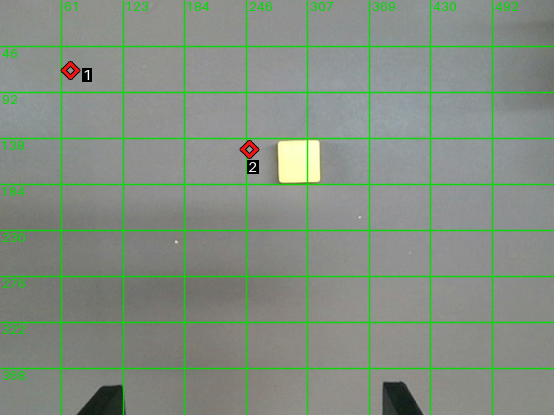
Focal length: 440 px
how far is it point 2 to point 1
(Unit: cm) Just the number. 25.1
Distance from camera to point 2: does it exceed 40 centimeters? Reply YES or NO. YES
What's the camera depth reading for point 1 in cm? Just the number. 57.4
